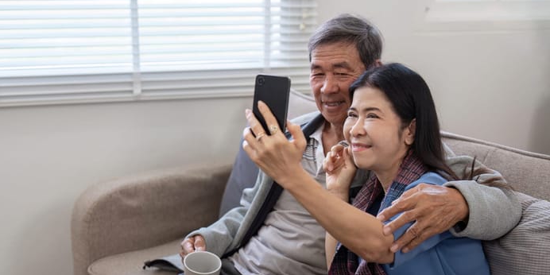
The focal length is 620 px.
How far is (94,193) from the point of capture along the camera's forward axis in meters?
2.01

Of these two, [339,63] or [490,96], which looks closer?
[339,63]

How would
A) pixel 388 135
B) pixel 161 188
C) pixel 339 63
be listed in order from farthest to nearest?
pixel 161 188, pixel 339 63, pixel 388 135

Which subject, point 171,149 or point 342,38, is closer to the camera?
point 342,38

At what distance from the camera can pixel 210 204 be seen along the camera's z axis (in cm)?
222

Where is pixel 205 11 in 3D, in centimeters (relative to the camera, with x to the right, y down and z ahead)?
(-26, -47, 231)

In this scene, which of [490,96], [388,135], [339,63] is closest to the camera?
[388,135]

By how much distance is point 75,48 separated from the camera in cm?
220

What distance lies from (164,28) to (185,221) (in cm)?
71

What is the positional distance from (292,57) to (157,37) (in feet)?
1.70

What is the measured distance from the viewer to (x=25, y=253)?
2.27 meters

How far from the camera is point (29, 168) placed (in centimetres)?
221

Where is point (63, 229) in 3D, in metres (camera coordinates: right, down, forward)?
(-0.78, 0.34, 2.30)

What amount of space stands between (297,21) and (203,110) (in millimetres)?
496

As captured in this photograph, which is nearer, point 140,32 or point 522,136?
point 140,32

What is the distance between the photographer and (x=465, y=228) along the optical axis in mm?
1261

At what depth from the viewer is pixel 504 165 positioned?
4.98 feet

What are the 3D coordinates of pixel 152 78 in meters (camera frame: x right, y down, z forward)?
(-0.44, -0.22, 2.27)

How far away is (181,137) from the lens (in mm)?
2375

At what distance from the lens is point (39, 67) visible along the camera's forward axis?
2161 mm

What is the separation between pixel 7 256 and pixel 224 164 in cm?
85

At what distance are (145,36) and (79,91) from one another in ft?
1.01

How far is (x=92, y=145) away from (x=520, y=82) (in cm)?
186
